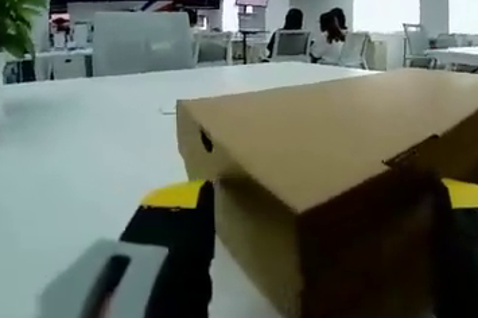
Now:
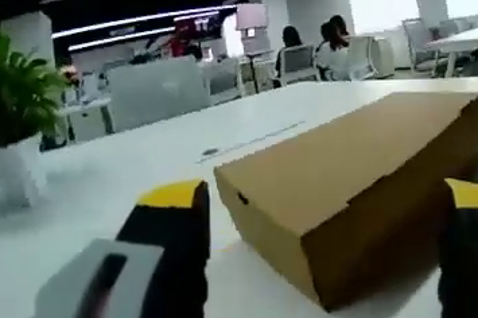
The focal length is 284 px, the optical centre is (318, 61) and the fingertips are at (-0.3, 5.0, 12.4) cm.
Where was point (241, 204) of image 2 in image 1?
[203, 149]
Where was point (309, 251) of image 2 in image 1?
[301, 247]
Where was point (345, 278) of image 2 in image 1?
[344, 294]
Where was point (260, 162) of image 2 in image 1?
[238, 107]
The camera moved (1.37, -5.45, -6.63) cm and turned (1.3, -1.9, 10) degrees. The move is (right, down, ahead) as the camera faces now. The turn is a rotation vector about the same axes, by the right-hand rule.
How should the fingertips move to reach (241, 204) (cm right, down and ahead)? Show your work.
In image 1: (203, 149)
Lens distortion: too large to triangulate
Estimated depth ≈ 21.2 cm
Right of the camera ≈ -6.5 cm
Down from the camera ≈ 12.0 cm
From the fingertips = (right, down, depth) - fingertips = (-6.5, 12.0, 21.2) - (-0.3, 5.0, 12.4) = (-6.2, 7.0, 8.8) cm
Between the fingers? no
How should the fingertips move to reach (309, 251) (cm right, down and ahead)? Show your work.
In image 1: (301, 247)
Lens distortion: too large to triangulate
Estimated depth ≈ 14.3 cm
Right of the camera ≈ -0.5 cm
Down from the camera ≈ 11.4 cm
From the fingertips = (right, down, depth) - fingertips = (-0.5, 11.4, 14.3) - (-0.3, 5.0, 12.4) = (-0.2, 6.4, 1.9) cm
Between the fingers? no
